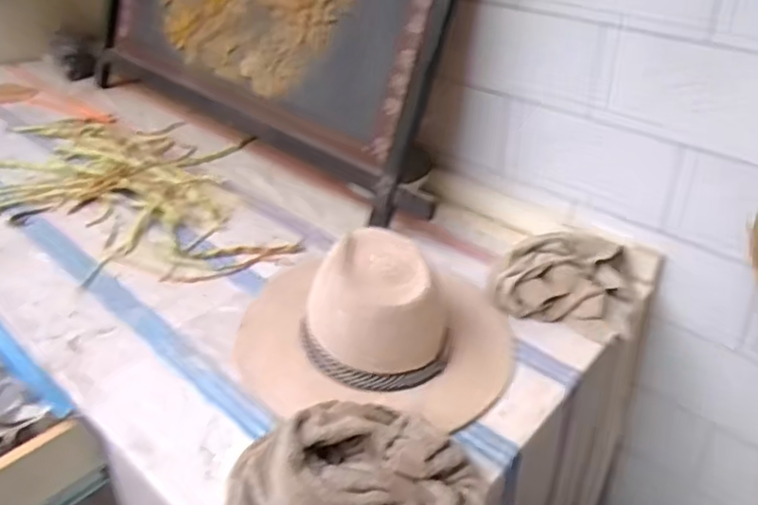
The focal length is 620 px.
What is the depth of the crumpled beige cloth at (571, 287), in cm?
86.5
